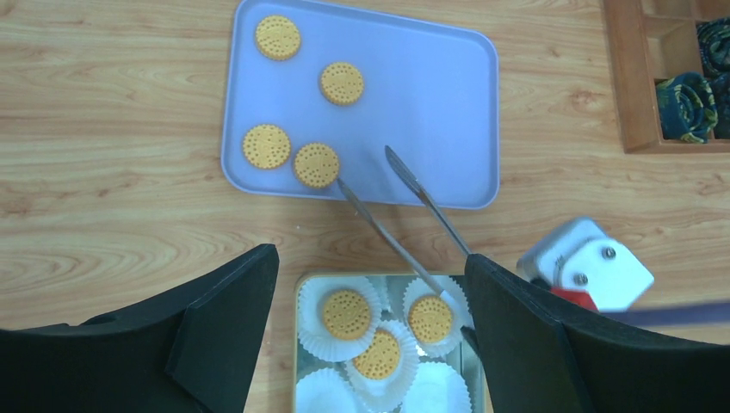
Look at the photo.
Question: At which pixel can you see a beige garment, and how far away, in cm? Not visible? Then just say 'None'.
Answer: None

Question: Report the depth difference of the point at 435,111 with respect to the point at 214,272. Give it in cm.
Answer: My estimate is 32.7 centimeters.

Question: Please compute the straight-line distance between the point at 392,132 and the point at 516,34. Give it in cm.
Answer: My estimate is 22.5 centimeters.

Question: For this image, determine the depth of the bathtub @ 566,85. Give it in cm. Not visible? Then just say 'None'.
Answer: None

